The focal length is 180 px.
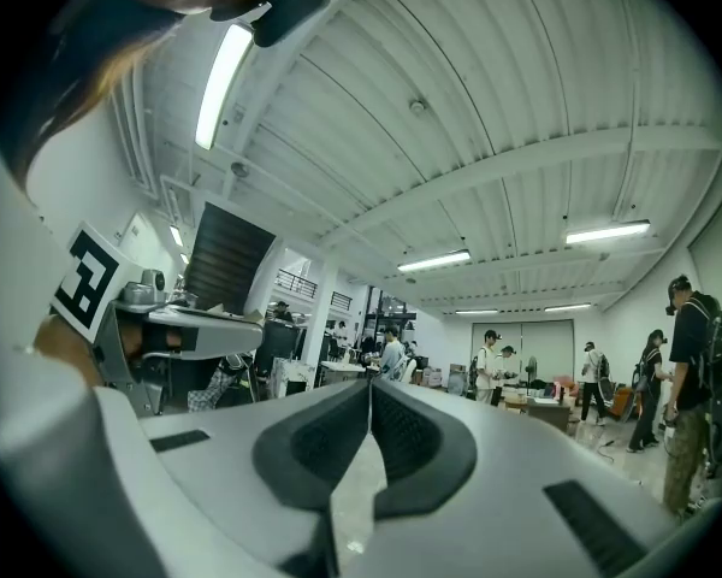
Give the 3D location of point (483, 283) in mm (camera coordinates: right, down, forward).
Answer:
(2851, -131, 3732)

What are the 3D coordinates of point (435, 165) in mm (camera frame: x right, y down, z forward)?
(736, -1252, 1542)

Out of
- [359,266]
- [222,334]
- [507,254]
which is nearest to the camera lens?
[222,334]

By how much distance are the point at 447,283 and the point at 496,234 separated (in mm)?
2055

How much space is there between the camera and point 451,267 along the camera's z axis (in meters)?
3.408

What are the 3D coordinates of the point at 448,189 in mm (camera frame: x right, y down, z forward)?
(859, -993, 1559)

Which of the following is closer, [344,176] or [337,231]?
[344,176]

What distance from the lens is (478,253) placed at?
2731 mm

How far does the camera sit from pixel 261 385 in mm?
2483

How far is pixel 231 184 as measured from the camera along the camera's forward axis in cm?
190.4

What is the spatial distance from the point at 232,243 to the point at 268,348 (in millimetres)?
2090

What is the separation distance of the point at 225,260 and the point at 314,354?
2605 millimetres

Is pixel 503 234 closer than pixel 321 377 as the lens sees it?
Yes

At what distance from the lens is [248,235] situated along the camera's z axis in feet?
9.994

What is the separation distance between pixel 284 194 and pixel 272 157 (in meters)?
0.618

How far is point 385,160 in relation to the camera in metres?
1.625

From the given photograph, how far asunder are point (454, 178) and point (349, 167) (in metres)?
1.112

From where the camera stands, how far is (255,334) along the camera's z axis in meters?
0.159

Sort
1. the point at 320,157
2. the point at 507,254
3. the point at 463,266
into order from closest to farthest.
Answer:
1. the point at 320,157
2. the point at 507,254
3. the point at 463,266

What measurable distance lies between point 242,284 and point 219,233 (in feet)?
4.283

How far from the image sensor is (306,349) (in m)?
2.980

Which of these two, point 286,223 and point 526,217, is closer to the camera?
point 526,217

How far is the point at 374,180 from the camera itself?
1.890 meters
